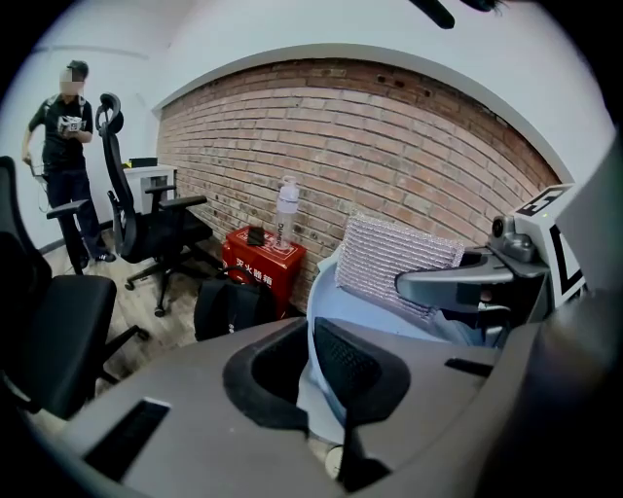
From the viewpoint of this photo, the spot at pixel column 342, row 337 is 3 inches away.
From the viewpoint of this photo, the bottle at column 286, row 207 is 22 inches away.
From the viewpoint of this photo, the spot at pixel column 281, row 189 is 22 inches away.
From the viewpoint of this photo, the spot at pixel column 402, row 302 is 5 inches away.
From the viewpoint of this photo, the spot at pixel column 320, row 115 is 20 inches away.
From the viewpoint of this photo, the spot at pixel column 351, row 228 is 6 inches away.
